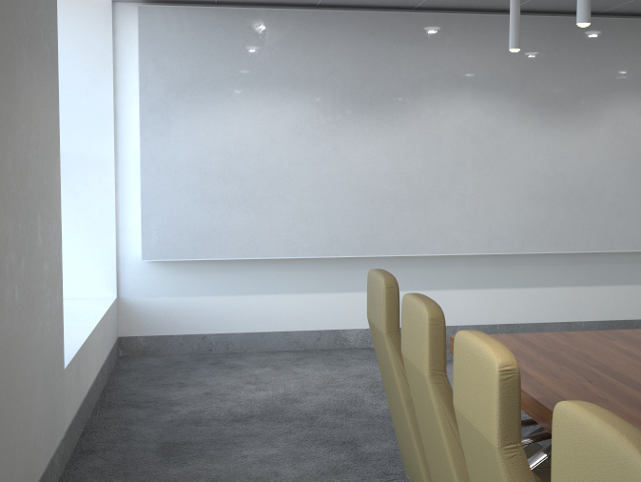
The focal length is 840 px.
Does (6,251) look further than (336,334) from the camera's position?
No

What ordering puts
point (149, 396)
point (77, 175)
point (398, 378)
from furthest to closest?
point (77, 175)
point (149, 396)
point (398, 378)

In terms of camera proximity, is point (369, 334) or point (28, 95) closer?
point (28, 95)

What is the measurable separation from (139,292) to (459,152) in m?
3.54

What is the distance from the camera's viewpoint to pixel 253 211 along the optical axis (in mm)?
8391

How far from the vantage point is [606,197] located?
883 centimetres

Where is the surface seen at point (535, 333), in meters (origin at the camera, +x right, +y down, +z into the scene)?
(1.31, 0.56, 5.09)

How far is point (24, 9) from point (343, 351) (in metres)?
5.19

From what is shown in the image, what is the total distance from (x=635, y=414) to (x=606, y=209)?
5.76m

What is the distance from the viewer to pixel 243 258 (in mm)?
8417

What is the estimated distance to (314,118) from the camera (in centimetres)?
838

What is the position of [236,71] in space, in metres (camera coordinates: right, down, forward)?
(-0.82, -1.65, 8.24)

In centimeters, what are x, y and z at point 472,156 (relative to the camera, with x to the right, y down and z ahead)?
(156, -87, 861)

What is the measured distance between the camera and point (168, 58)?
8.15m

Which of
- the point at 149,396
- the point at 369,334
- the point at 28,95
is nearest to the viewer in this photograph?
the point at 28,95

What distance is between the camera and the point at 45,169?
194 inches

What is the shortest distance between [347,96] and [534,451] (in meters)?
4.87

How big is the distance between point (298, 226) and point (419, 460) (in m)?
4.75

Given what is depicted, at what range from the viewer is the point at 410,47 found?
8.43m

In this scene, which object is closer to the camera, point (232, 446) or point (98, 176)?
point (232, 446)

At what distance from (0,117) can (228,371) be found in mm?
4440

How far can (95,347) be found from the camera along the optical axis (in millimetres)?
6960

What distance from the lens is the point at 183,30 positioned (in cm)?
814
